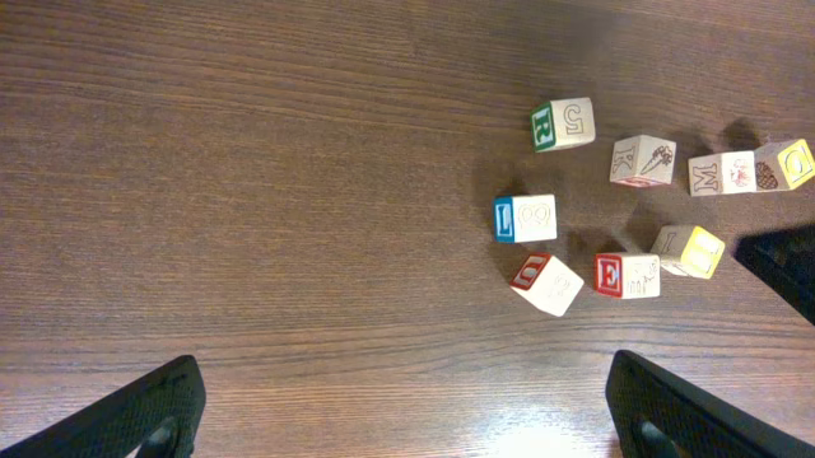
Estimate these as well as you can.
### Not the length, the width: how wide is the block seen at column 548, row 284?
It measures about 4.1 centimeters.

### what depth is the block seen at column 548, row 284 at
Depth: 27.4 centimeters.

